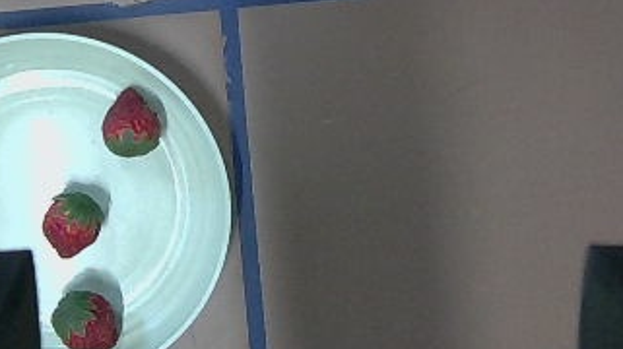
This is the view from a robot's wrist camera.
You point straight at the small red green-capped strawberry seen at (86, 324) after moving 0.10 m left and 0.17 m down.
